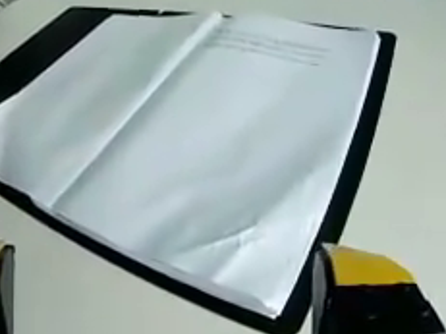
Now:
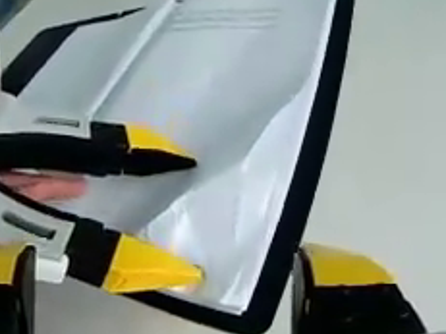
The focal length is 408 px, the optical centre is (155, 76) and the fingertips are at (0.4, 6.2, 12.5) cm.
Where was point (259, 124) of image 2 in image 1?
[301, 159]
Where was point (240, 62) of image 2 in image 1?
[286, 94]
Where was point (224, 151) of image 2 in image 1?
[268, 177]
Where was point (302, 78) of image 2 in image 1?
[340, 126]
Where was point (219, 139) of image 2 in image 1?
[263, 165]
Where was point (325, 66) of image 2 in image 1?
[361, 120]
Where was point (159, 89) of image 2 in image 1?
[205, 101]
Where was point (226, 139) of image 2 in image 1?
[271, 166]
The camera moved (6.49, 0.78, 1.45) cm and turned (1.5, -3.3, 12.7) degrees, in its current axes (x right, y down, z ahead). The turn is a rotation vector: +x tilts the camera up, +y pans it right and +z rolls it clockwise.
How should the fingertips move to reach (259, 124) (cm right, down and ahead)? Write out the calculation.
Match in image 1: (301, 159)
Lens distortion: too large to triangulate
Depth ≈ 25.3 cm
Right of the camera ≈ 6.7 cm
Down from the camera ≈ 3.1 cm
From the fingertips = (right, down, depth) - fingertips = (6.7, 3.1, 25.3) - (0.4, 6.2, 12.5) = (6.3, -3.1, 12.8) cm
Between the fingers? no
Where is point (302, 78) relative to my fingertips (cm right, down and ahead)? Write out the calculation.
Match in image 1: (340, 126)
Lens distortion: too large to triangulate
Depth ≈ 26.8 cm
Right of the camera ≈ 10.1 cm
Down from the camera ≈ 0.1 cm
From the fingertips = (right, down, depth) - fingertips = (10.1, 0.1, 26.8) - (0.4, 6.2, 12.5) = (9.7, -6.1, 14.3) cm
Between the fingers? no
